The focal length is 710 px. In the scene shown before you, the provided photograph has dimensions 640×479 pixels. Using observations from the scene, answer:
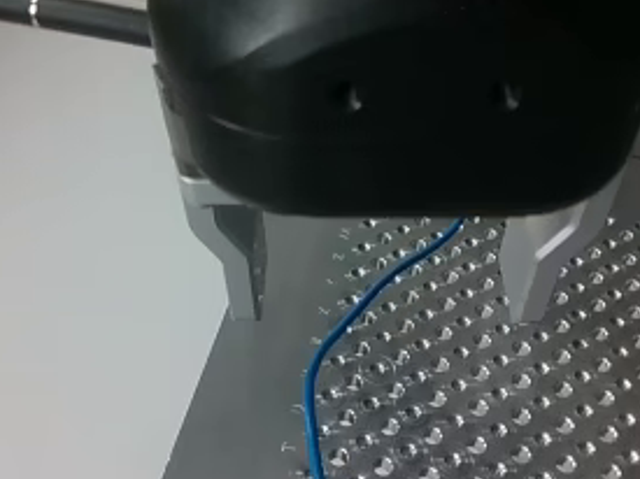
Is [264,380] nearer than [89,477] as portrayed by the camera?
No

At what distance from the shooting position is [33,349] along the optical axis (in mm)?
343

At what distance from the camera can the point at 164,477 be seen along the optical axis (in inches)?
11.76

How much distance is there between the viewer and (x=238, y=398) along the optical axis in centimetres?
32.8

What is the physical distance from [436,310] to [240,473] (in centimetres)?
13.4

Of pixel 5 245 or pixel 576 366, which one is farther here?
pixel 5 245

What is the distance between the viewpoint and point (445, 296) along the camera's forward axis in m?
0.379

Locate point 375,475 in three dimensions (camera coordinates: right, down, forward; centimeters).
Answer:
(2.4, 10.3, 30.4)

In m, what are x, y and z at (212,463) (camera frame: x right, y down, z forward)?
(-0.046, 0.097, 0.305)

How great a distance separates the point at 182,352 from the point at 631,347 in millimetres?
229

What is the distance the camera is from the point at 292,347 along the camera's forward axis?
0.350 m

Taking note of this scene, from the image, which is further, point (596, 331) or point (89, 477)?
point (596, 331)

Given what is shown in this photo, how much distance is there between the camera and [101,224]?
406 mm

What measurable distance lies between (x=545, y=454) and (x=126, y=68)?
1.245 feet

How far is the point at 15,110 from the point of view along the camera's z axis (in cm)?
47.2

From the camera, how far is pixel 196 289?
1.237 ft

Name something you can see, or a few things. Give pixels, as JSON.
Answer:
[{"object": "blue cable", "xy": [320, 356]}]

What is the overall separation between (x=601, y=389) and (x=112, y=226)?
0.904 ft
